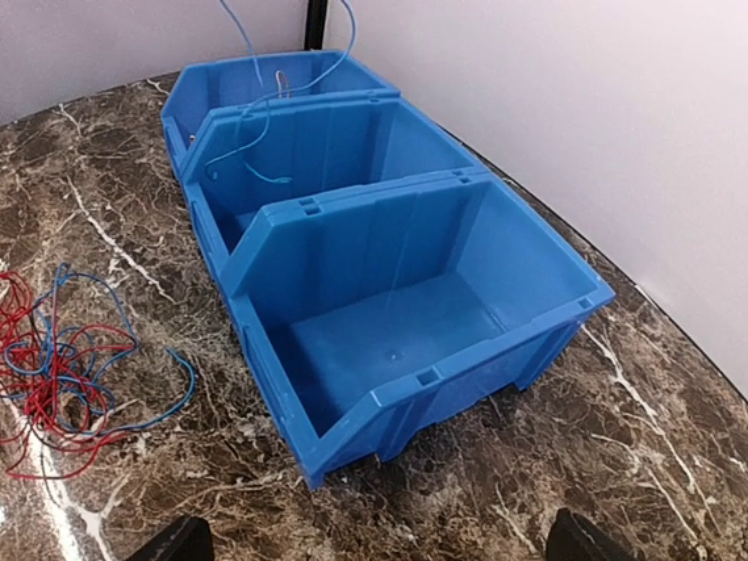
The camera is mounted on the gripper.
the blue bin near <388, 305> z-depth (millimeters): 399
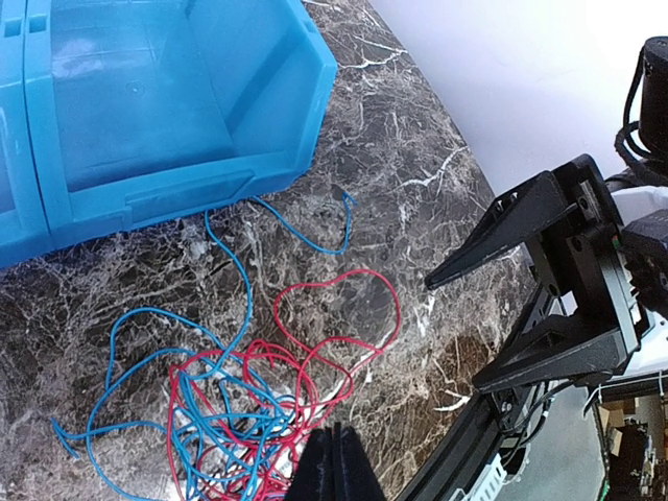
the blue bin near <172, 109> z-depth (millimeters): 234
